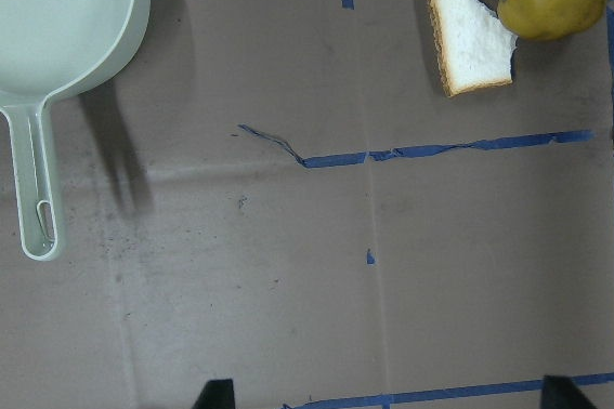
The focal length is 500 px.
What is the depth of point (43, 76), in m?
0.459
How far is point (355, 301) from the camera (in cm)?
48.6
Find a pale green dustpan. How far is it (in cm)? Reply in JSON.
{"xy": [73, 3], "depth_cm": 45.2}
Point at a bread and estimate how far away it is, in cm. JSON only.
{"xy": [474, 47], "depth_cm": 44.2}
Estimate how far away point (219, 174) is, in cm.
47.2
